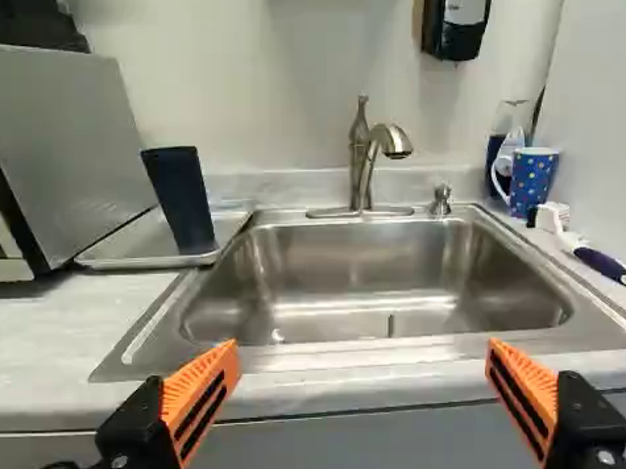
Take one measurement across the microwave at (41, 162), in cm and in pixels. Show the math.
True size ≈ 32.1 cm
Endpoints: (41, 49), (41, 274)
Apparent size = 274 - 49 = 225 px
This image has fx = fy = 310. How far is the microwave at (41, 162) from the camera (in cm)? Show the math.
Distance from the camera = focal length × true size / apparent size = 310 × 32.1 / 225 = 44.2 cm
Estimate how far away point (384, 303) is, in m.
0.757
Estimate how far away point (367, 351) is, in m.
0.348
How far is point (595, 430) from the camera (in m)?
0.107
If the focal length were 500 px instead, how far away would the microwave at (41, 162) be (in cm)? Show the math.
Distance from the camera = focal length × true size / apparent size = 500 × 32.1 / 225 = 71.3 cm
